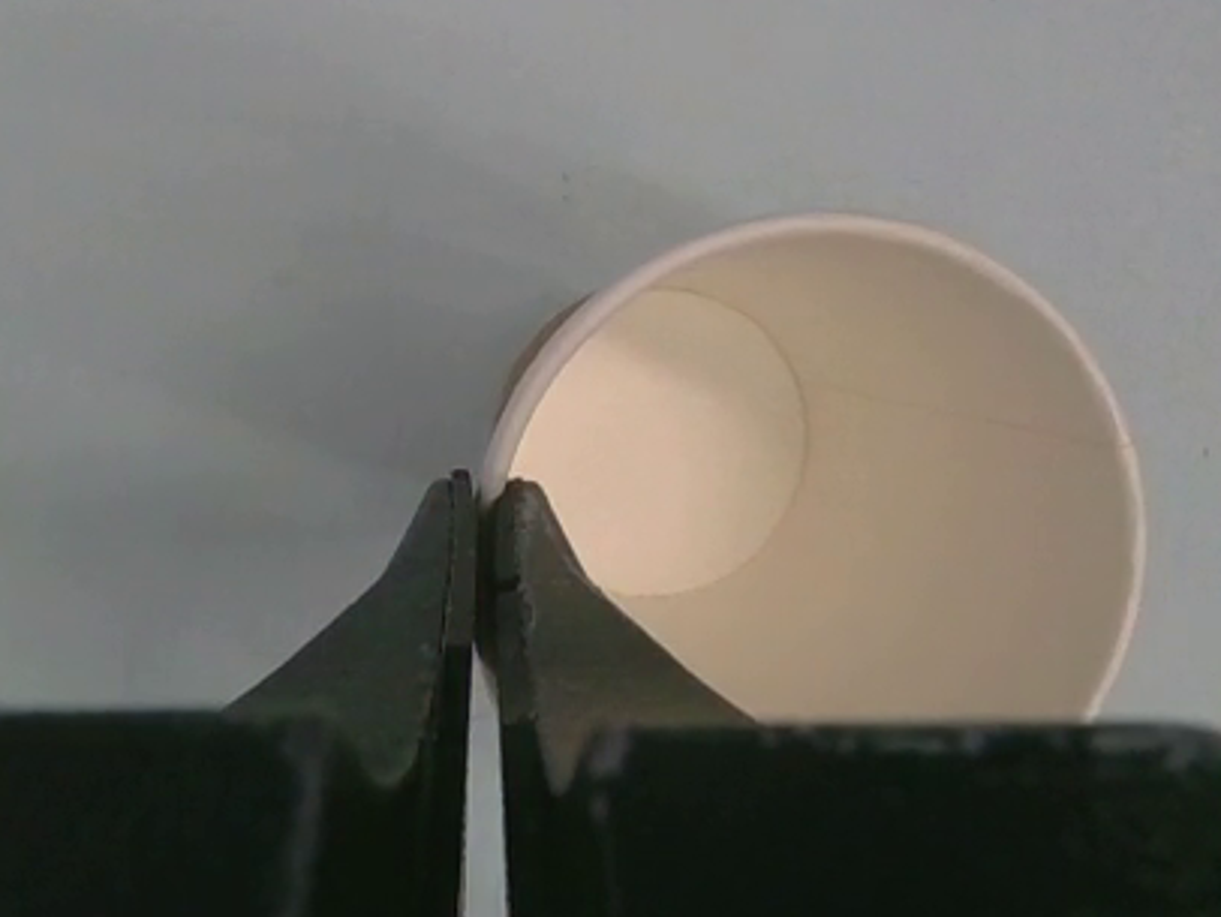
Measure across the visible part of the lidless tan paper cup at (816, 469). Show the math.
Physical size ≈ 8.5 cm
Edge pixels: (485, 469), (1135, 469)
Size in pixels = 1135 - 485 = 650 px
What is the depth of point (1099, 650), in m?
0.153
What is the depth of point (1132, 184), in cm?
25.2
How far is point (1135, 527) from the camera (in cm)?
15.2
